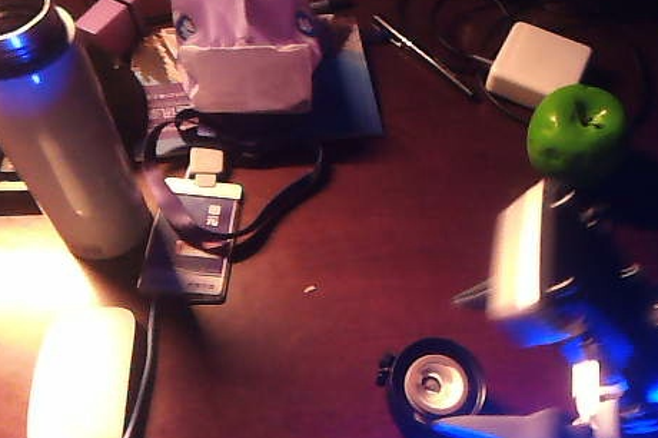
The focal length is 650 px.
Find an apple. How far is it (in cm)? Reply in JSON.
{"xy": [577, 128], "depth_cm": 50.1}
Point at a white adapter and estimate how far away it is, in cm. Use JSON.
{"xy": [539, 60], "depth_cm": 59.4}
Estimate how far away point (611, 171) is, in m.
0.523
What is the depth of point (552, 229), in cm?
27.0
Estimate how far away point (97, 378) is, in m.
0.424
